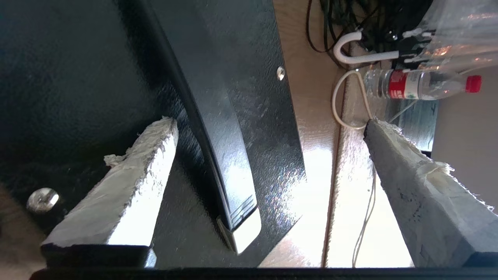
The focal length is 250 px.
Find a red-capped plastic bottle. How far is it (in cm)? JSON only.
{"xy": [390, 84], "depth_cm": 53.1}
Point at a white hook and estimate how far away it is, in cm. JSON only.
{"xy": [353, 36], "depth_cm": 44.8}
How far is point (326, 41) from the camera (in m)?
0.441
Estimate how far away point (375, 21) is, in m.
0.505
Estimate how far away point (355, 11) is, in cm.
47.0
